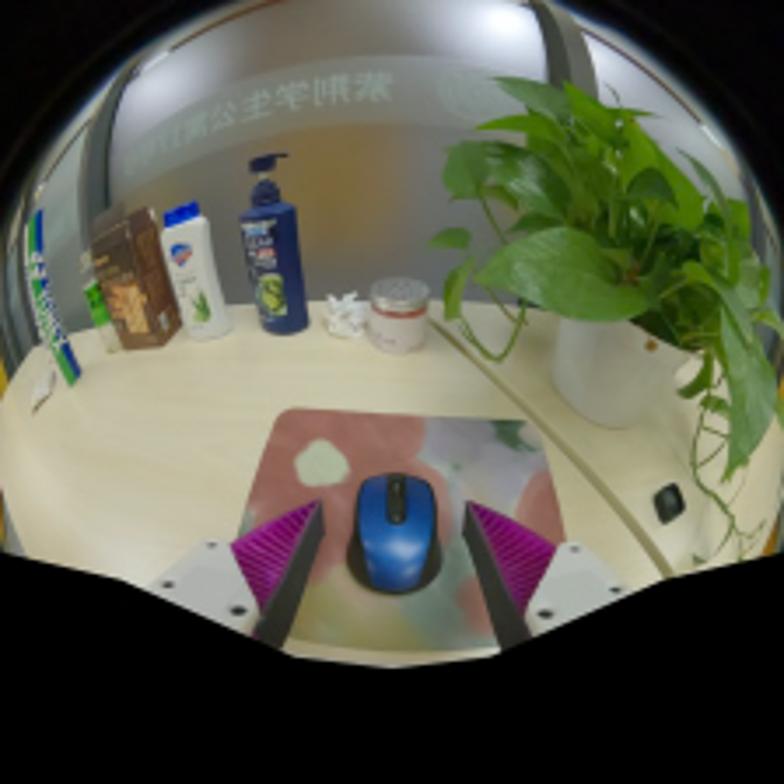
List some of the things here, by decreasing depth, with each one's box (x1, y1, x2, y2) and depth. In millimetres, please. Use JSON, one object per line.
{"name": "crumpled white tissue", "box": [326, 290, 368, 340], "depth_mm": 383}
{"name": "white bottle with blue cap", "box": [161, 203, 231, 340], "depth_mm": 347}
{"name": "glass jar", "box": [368, 276, 430, 354], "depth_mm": 326}
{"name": "dark blue pump bottle", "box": [242, 154, 308, 336], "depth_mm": 311}
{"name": "floral mouse pad", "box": [238, 410, 567, 651], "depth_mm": 255}
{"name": "blue computer mouse", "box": [346, 472, 441, 595], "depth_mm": 170}

